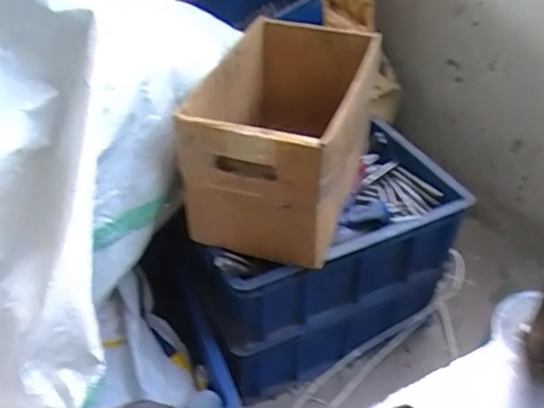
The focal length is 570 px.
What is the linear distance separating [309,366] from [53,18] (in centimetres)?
62.5

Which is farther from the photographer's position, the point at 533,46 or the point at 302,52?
the point at 533,46

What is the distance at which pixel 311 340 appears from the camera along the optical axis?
2.898 feet

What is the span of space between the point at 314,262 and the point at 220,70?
291 millimetres

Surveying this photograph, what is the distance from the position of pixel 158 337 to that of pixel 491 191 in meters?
0.77

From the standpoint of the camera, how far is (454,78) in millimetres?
1283

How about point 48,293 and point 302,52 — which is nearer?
point 48,293

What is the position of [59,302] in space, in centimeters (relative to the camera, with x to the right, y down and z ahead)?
(-20.7, 9.6, 56.2)

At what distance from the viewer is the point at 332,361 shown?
3.109 ft

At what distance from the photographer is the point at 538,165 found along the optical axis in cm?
115.9

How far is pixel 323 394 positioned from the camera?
0.93 m

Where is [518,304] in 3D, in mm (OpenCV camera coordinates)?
(221, 90, 503)

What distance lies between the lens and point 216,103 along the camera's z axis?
0.82m

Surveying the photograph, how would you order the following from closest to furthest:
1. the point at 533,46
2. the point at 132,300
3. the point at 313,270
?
the point at 313,270 < the point at 132,300 < the point at 533,46

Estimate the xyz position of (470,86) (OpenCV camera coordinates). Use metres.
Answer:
(0.450, -0.266, 1.280)

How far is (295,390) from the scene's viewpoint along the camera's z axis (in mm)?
925

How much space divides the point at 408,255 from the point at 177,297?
1.177 feet

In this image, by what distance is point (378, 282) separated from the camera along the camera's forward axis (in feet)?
2.85

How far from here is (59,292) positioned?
56.3 cm

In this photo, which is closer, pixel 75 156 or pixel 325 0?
pixel 75 156

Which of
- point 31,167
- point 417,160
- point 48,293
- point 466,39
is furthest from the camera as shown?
point 466,39

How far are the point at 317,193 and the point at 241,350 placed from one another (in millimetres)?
284

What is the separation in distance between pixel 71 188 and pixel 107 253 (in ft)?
0.44
